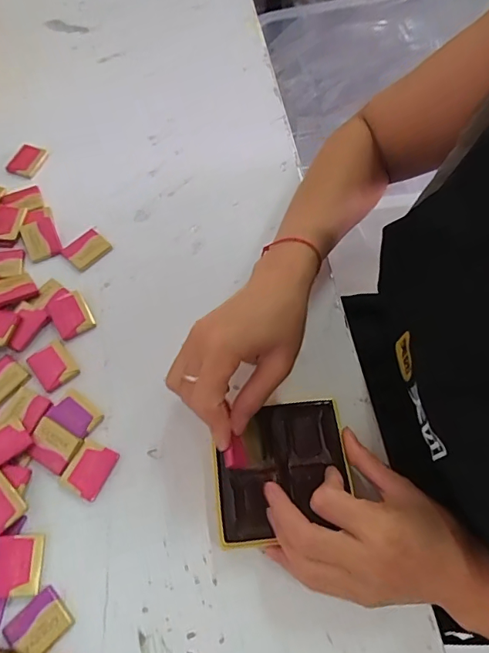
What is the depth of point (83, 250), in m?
0.443
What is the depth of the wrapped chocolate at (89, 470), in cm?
35.6
